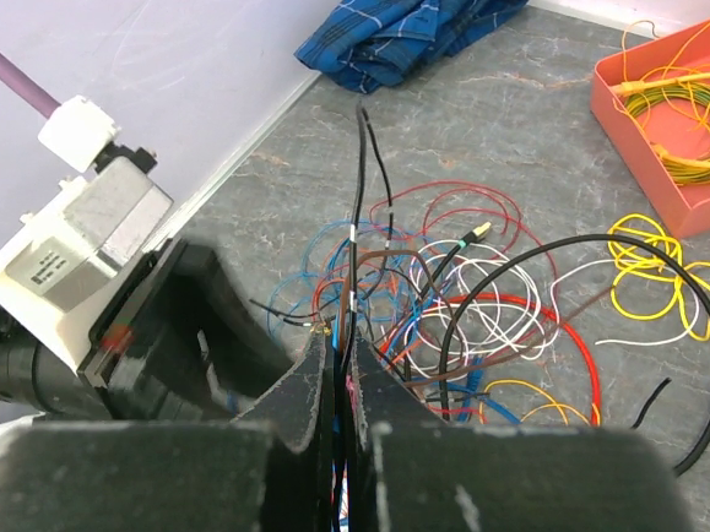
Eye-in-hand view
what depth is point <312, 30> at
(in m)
approximately 0.741 metres
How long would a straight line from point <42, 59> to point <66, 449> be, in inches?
approximately 24.8 inches
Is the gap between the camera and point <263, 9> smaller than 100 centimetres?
yes
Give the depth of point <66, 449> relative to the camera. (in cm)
approximately 3.3 centimetres
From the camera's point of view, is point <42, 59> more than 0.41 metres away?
yes
